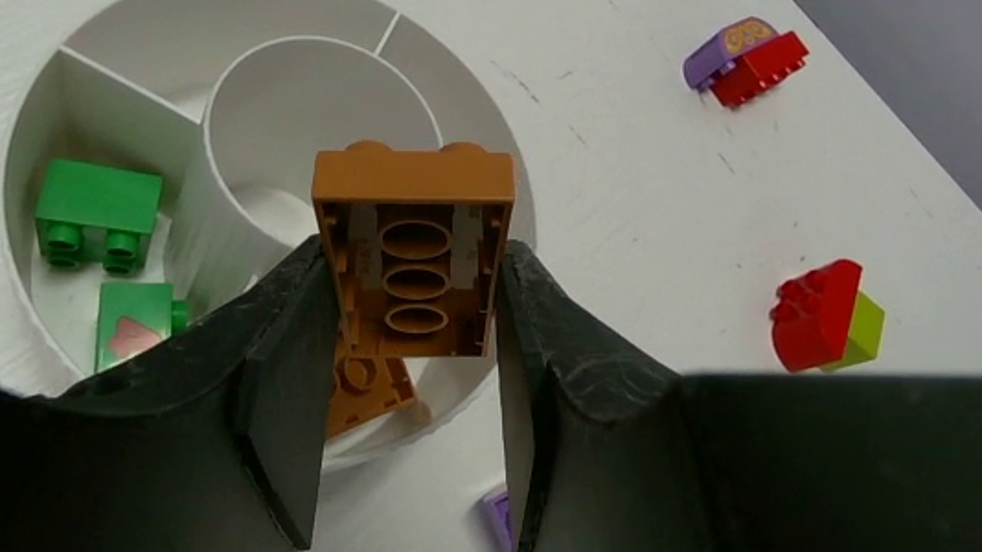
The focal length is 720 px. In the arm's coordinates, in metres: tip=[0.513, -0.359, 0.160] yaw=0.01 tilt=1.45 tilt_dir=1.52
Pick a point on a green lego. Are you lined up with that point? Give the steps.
Green lego: pixel (96, 212)
Spot straight below the gripper: (418, 255)
Gap right in the picture: about -0.068 m
Gap up in the picture: about 0.035 m
Picture right, in the arm's axes = (cos(yaw), sin(yaw)) = (cos(0.01), sin(0.01)) = (1.000, 0.010)
Picture up, in the arm's axes = (-sin(yaw), cos(yaw)) = (-0.010, 1.000)
Move = gap right * picture right + gap up * picture up = -0.068 * (1.000, 0.010) + 0.035 * (-0.010, 1.000) = (-0.068, 0.034) m
New position = tip + move = (0.513, -0.359) + (-0.068, 0.034) = (0.445, -0.325) m
Distance to move = sqrt((-0.068)^2 + 0.034^2) = 0.076 m
Lined up (within 0.02 m)? 0.076 >= 0.02, so no
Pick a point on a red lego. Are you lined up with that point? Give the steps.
Red lego: pixel (811, 315)
Spot straight below the gripper: (418, 255)
Gap right in the picture: about 0.260 m
Gap up in the picture: about 0.065 m (measured in the arm's xy plane; from this camera angle, the point appears below the landing spot)
Picture right, in the arm's axes = (cos(yaw), sin(yaw)) = (cos(0.01), sin(0.01)) = (1.000, 0.010)
Picture up, in the arm's axes = (-sin(yaw), cos(yaw)) = (-0.010, 1.000)
Move = gap right * picture right + gap up * picture up = 0.260 * (1.000, 0.010) + 0.065 * (-0.010, 1.000) = (0.259, 0.068) m
New position = tip + move = (0.513, -0.359) + (0.259, 0.068) = (0.772, -0.291) m
Distance to move = sqrt(0.259^2 + 0.068^2) = 0.268 m
Lined up (within 0.02 m)? 0.268 >= 0.02, so no
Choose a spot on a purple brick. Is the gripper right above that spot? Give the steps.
Purple brick: pixel (712, 57)
Spot straight below the gripper: (418, 255)
Gap right in the picture: about 0.228 m
Gap up in the picture: about 0.220 m
Picture right, in the arm's axes = (cos(yaw), sin(yaw)) = (cos(0.01), sin(0.01)) = (1.000, 0.010)
Picture up, in the arm's axes = (-sin(yaw), cos(yaw)) = (-0.010, 1.000)
Move = gap right * picture right + gap up * picture up = 0.228 * (1.000, 0.010) + 0.220 * (-0.010, 1.000) = (0.226, 0.222) m
New position = tip + move = (0.513, -0.359) + (0.226, 0.222) = (0.739, -0.137) m
Distance to move = sqrt(0.226^2 + 0.222^2) = 0.317 m
Lined up (within 0.02 m)? 0.317 >= 0.02, so no
